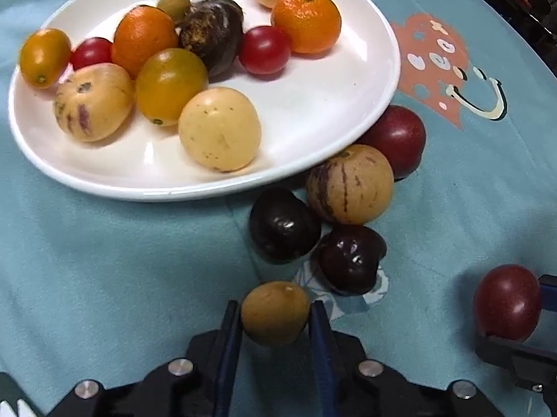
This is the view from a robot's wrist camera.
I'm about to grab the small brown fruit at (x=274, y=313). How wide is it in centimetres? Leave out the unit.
2.6
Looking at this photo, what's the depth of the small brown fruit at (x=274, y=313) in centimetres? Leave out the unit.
11.1
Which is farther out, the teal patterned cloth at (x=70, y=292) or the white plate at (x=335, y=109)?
white plate
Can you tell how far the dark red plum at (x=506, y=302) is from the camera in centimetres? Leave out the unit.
10.8
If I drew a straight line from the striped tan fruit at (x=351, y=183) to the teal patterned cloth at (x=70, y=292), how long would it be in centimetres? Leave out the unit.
14.3
